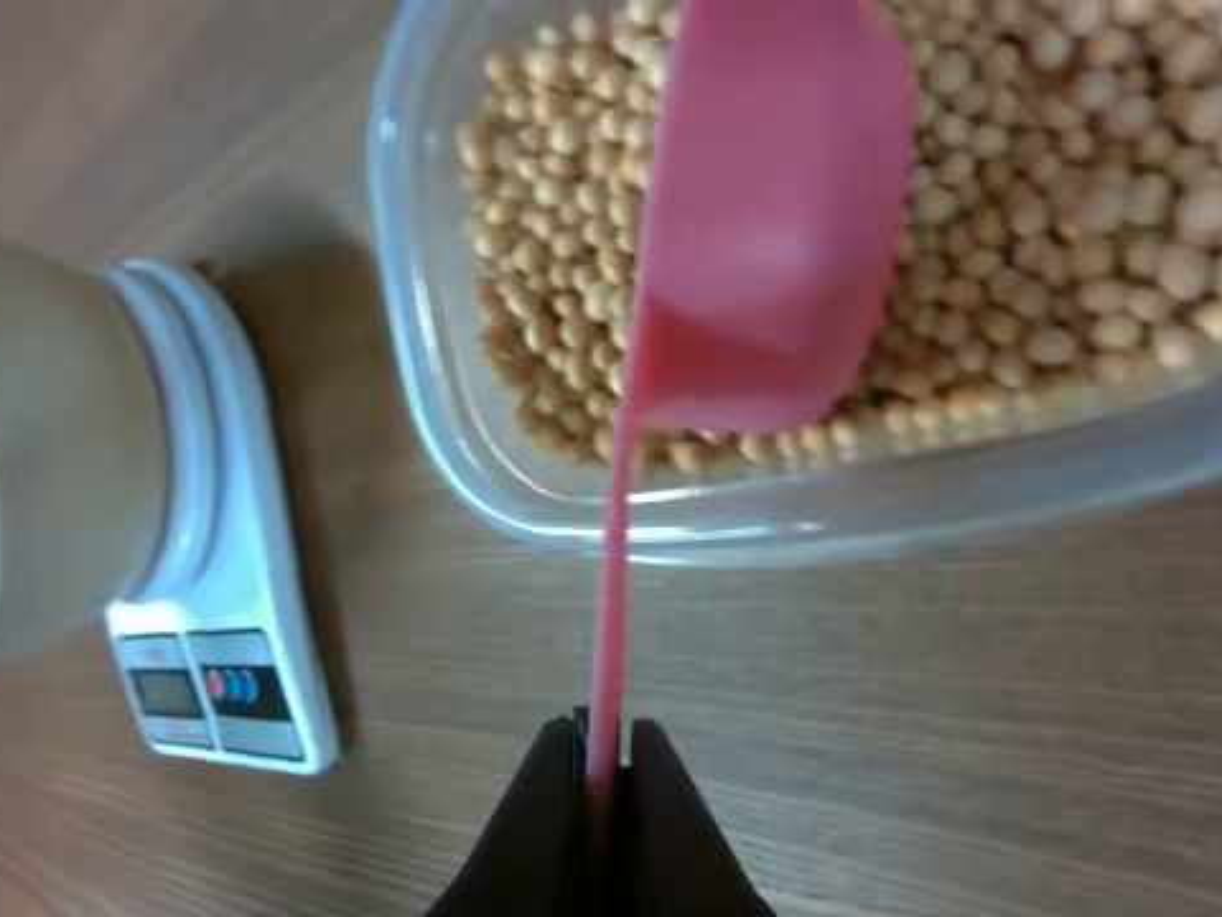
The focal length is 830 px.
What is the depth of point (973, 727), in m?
0.18
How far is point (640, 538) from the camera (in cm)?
14.7
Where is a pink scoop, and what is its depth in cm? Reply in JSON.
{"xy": [793, 98], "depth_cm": 11.1}
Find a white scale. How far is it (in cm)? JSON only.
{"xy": [210, 625], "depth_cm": 33.8}
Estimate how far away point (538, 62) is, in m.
0.16
